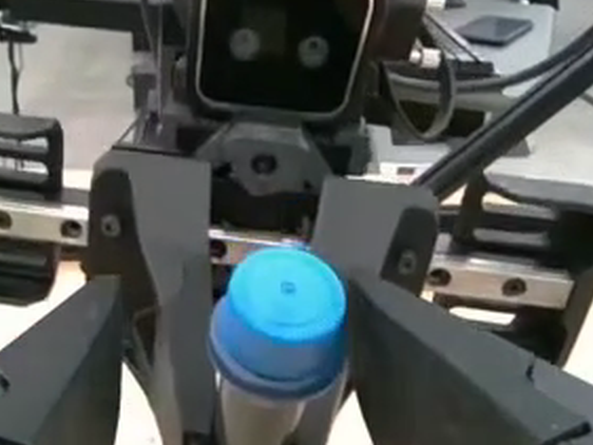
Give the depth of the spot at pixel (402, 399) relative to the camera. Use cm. 9 cm
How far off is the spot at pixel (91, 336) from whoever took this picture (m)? 0.08 m
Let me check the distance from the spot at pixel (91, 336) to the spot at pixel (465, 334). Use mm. 44 mm
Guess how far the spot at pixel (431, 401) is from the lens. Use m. 0.08 m
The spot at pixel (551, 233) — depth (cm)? 20 cm
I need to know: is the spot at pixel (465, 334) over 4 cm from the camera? yes
